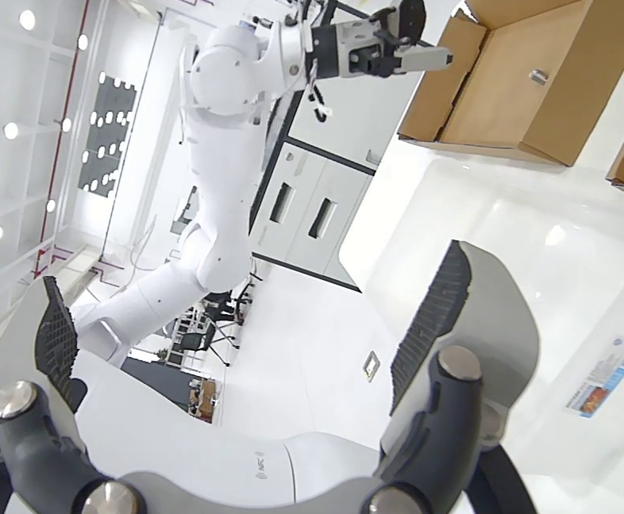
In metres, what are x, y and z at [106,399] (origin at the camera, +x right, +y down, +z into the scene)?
(-0.229, 0.159, 0.392)

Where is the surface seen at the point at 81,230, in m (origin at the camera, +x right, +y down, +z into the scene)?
(-3.791, -0.420, 5.734)

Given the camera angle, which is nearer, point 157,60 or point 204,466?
point 204,466

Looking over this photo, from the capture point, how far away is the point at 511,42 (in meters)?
0.582

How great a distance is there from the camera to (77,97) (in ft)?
16.380

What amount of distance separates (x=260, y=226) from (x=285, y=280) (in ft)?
9.428

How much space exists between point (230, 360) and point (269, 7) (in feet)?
15.529

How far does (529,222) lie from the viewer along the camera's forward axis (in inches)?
17.53

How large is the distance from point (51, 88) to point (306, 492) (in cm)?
597.1

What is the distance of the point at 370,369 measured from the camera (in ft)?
6.762

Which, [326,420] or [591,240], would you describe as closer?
[591,240]

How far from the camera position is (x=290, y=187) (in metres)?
1.070

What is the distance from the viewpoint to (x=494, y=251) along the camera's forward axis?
19.00 inches

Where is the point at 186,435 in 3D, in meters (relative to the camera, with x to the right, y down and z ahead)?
(-0.145, 0.204, 0.414)

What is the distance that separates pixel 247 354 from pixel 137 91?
4.066 metres

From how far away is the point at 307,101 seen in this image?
1.026 meters

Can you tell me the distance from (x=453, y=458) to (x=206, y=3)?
20.456 ft

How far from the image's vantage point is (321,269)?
1203mm

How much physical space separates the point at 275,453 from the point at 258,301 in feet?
13.527

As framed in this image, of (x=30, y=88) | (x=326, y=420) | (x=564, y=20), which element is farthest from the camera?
(x=30, y=88)

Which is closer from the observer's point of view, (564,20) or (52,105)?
(564,20)

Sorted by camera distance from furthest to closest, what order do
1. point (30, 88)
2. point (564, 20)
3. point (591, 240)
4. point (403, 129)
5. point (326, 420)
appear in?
point (30, 88) > point (326, 420) > point (403, 129) > point (564, 20) > point (591, 240)

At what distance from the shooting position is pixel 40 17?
3935 millimetres
